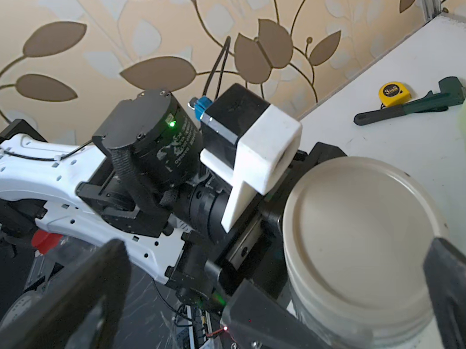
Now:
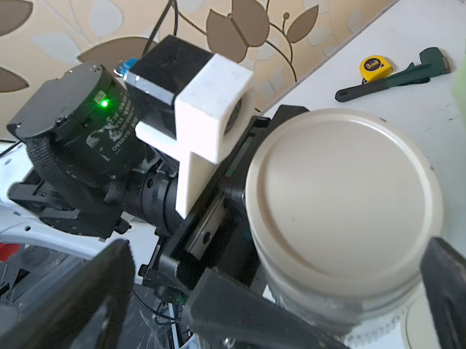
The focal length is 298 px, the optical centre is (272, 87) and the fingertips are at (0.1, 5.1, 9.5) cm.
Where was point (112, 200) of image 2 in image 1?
[166, 205]
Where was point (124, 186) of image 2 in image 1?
[176, 194]
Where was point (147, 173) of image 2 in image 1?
[197, 186]
